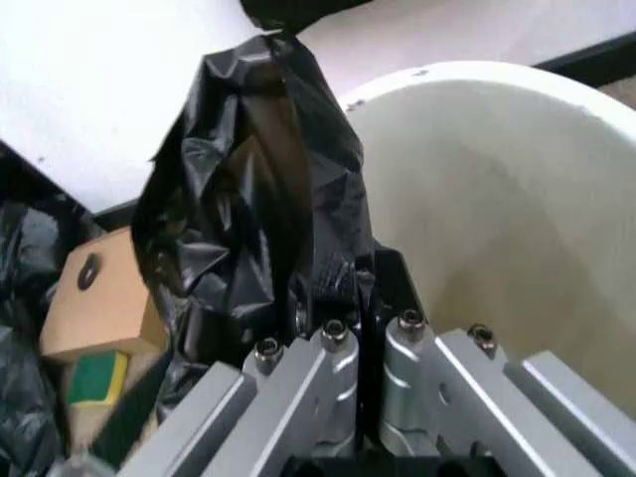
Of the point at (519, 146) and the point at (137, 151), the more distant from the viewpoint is the point at (137, 151).
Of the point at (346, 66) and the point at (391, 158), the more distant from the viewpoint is the point at (346, 66).
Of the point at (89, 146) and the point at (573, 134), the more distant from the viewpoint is the point at (89, 146).
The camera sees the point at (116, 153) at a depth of 602 mm.
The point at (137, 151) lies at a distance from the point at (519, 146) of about 612 mm.
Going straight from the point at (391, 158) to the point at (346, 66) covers 255 mm.
